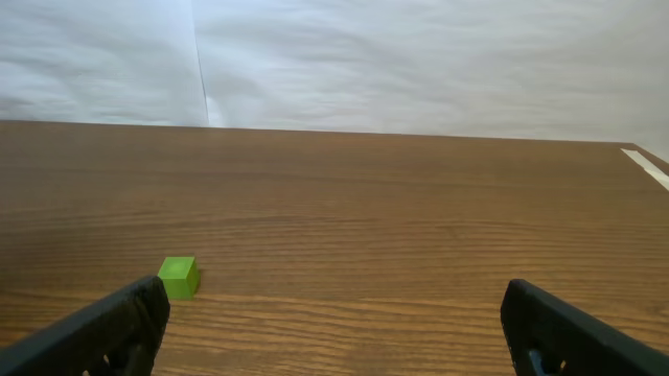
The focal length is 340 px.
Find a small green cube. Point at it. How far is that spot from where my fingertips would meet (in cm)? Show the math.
Where the fingertips would meet: pixel (334, 296), depth ≈ 9.9 cm
Small green cube: pixel (180, 275), depth ≈ 29.8 cm
Forward = object depth - fingertip depth = 29.8 - 9.9 = 19.9 cm
Right of the fingertips ≈ -13.4 cm
Down from the fingertips ≈ 4.3 cm
Distance = sqrt(forward^2 + right^2 + down^2) = sqrt(19.9^2 + (-13.4)^2 + 4.3^2) = 24.4 cm
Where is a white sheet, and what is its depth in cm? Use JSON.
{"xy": [100, 66], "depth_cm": 57.8}
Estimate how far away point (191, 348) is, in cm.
26.5
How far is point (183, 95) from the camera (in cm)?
60.3
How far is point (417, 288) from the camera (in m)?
0.32
